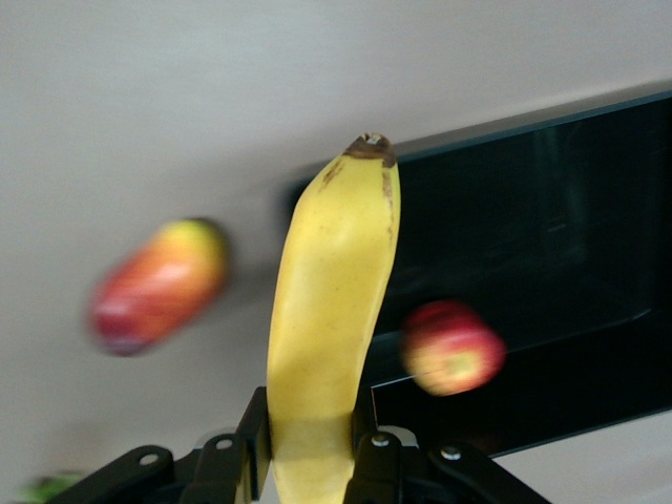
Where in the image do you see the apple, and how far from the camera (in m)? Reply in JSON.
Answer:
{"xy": [453, 348], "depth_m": 0.309}

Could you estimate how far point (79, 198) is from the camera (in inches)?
11.92

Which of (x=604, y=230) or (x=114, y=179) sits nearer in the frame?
(x=114, y=179)

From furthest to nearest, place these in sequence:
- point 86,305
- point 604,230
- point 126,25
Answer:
point 604,230 → point 86,305 → point 126,25

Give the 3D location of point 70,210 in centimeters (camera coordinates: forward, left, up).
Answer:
(30.5, 20.3, 3.5)

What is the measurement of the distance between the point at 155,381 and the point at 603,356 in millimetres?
408

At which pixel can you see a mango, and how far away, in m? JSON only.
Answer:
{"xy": [158, 287], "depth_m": 0.280}

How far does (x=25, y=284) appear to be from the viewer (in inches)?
12.68

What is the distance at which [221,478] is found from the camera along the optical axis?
0.097 metres

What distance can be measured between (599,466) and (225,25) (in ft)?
1.953

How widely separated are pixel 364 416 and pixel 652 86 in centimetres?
35.4

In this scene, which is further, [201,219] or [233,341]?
[233,341]

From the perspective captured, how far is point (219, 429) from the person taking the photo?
0.396 metres

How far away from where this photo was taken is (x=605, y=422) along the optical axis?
31.3 centimetres

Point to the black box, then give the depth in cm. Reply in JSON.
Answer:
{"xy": [588, 345], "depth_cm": 38.2}

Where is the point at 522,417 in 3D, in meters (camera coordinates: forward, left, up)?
(0.328, -0.149, -0.131)

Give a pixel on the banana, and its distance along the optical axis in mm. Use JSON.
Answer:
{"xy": [327, 314], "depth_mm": 133}

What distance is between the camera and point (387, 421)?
0.357 metres

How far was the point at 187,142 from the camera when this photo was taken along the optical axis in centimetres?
29.6

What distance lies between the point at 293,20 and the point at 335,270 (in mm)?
223

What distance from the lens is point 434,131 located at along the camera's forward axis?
12.33 inches
